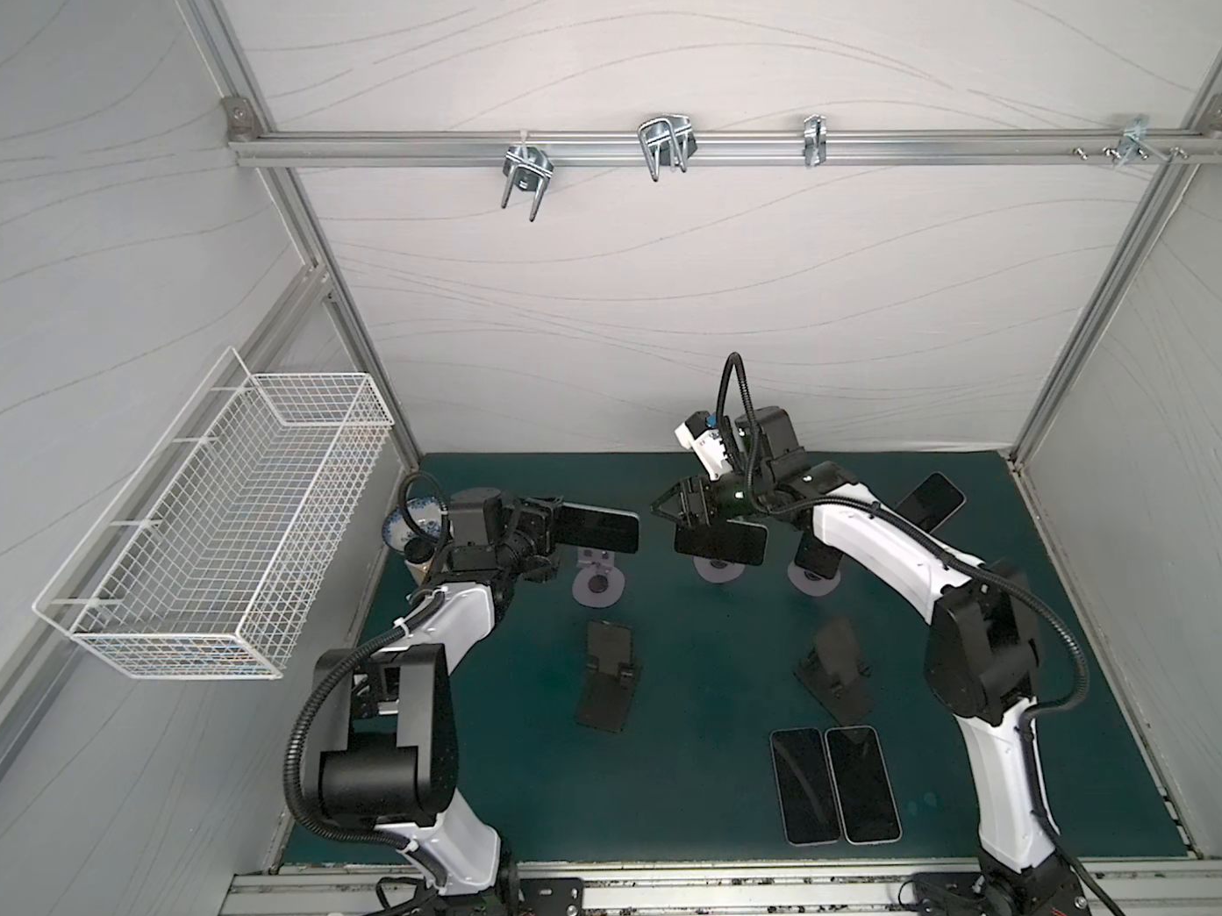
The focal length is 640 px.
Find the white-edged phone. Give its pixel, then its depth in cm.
(868, 812), 82.5 cm
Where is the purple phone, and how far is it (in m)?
(794, 759), 1.208 m
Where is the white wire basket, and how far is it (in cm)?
(214, 554), 69.9 cm
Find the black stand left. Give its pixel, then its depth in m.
(605, 689), 0.924 m
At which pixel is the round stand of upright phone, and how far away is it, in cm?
(811, 583), 104.9 cm
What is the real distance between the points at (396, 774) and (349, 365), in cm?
82.5
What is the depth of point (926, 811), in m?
0.84
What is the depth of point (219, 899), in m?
0.76
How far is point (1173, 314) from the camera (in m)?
0.90
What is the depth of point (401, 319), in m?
1.02
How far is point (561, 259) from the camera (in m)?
0.96
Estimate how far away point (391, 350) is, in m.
1.08
